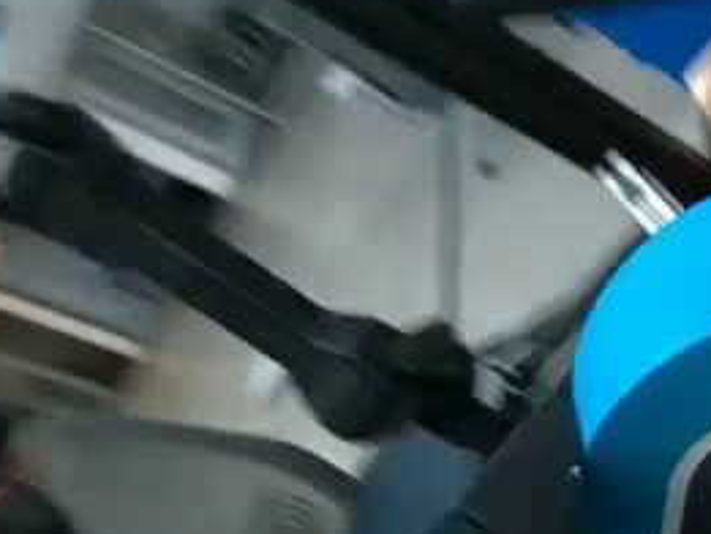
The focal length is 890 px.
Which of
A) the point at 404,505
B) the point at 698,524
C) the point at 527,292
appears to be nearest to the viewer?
the point at 698,524

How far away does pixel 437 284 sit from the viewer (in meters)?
3.440

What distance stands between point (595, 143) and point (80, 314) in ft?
16.280

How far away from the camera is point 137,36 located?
510.0cm

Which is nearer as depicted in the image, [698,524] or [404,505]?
[698,524]

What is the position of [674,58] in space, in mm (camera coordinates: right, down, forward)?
(778, -513, 2061)

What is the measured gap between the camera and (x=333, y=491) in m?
1.758

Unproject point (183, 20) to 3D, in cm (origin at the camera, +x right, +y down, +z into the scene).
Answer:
(-88.7, -132.5, 503.7)

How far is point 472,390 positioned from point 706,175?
24.1 centimetres

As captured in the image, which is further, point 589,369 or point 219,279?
point 219,279

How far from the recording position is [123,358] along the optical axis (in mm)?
5203

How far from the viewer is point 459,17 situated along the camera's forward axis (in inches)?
17.28

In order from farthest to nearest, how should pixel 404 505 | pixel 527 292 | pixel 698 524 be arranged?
pixel 527 292 → pixel 404 505 → pixel 698 524

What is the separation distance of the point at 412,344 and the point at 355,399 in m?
0.056

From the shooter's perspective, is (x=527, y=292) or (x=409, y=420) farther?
(x=527, y=292)

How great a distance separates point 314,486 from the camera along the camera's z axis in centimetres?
175.1

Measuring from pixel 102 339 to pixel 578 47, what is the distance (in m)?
3.240

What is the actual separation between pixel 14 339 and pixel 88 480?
12.321ft

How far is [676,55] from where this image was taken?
2054mm

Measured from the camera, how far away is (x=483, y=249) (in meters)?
3.160

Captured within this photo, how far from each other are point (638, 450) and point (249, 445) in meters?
1.718

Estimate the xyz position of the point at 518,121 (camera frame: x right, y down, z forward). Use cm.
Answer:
(8.9, -7.9, 47.1)

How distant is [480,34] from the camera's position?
1.455ft
